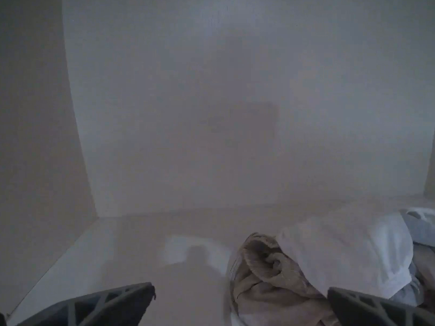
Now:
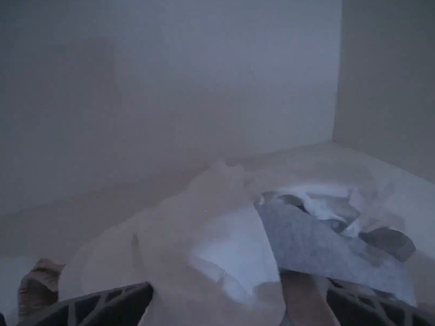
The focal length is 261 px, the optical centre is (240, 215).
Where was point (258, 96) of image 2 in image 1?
[369, 155]
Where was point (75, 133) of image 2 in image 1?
[240, 165]
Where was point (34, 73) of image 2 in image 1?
[222, 120]
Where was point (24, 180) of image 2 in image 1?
[196, 190]
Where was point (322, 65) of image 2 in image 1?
[420, 136]
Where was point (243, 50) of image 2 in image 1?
[363, 122]
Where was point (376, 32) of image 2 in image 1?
out of view
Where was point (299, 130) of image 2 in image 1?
[397, 184]
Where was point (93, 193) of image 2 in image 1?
[240, 208]
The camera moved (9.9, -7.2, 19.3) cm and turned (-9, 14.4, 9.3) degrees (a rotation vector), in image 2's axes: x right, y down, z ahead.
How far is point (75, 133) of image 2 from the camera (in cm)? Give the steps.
In image 1: (240, 165)
Lens distortion: too large to triangulate
Depth ≈ 43.2 cm
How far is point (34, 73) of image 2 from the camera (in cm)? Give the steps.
In image 1: (222, 120)
Lens distortion: too large to triangulate
Depth ≈ 35.9 cm
